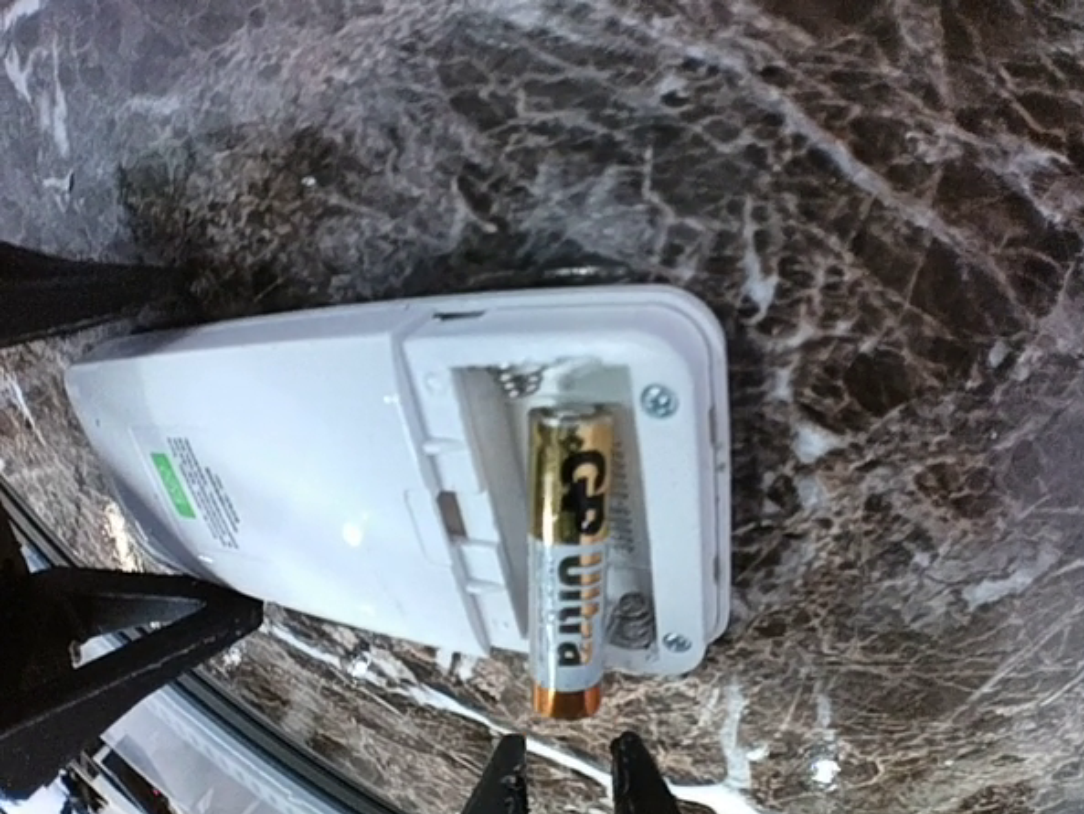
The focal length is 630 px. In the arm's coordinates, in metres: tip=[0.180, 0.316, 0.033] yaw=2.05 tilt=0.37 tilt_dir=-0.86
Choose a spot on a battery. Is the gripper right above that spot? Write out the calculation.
Battery: pixel (571, 438)
Spot straight below the gripper: (609, 667)
Error right in the picture ≈ -0.002 m
Error up in the picture ≈ 0.056 m
Picture right, in the arm's axes = (cos(yaw), sin(yaw)) = (cos(2.05), sin(2.05)) = (-0.461, 0.887)
Picture up, in the arm's axes = (-sin(yaw), cos(yaw)) = (-0.887, -0.461)
Move = error right × picture right + error up × picture up = -0.002 × (-0.461, 0.887) + 0.056 × (-0.887, -0.461) = (-0.049, -0.028) m
Goal = tip + move = (0.180, 0.316) + (-0.049, -0.028) = (0.131, 0.288) m
Distance to move = √((-0.049)² + (-0.028)²) = 0.056 m
Lined up (within 0.02 m)? 0.056 ≥ 0.02, so no
